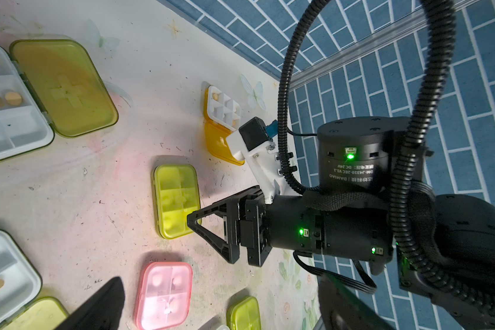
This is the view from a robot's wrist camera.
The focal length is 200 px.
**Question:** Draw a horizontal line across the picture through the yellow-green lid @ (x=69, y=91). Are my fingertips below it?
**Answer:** yes

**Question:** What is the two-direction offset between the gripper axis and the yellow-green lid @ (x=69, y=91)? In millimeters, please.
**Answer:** left: 172mm, up: 58mm

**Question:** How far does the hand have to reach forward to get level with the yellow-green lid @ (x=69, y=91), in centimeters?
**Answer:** about 17.5cm

